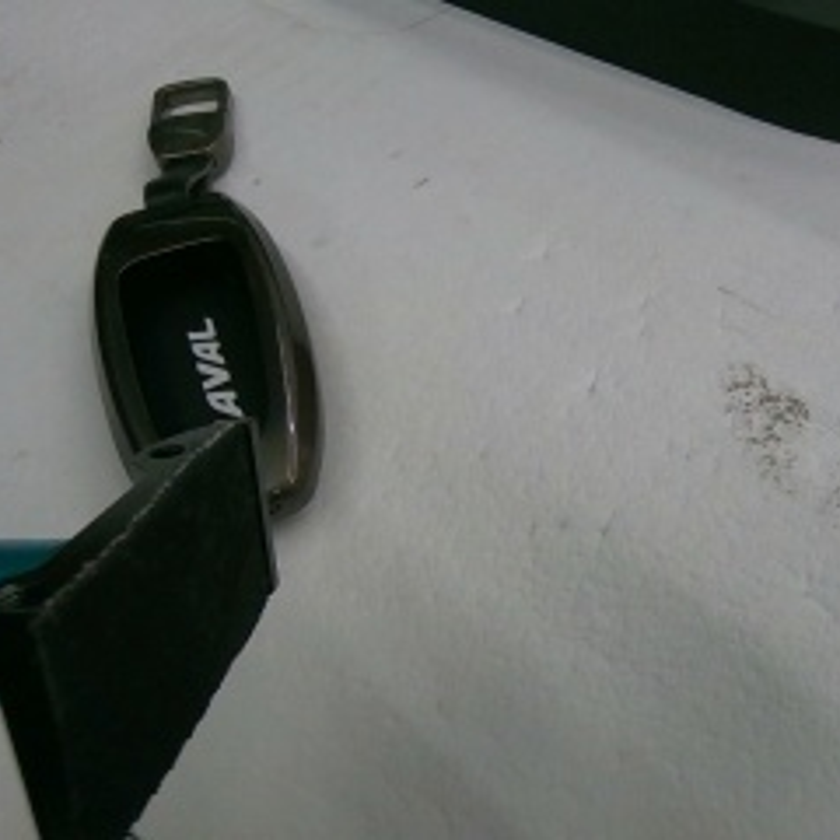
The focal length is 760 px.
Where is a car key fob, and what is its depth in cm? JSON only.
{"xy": [204, 334], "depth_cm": 16.0}
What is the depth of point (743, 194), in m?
0.199
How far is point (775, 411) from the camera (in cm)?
15.8
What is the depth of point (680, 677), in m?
0.127
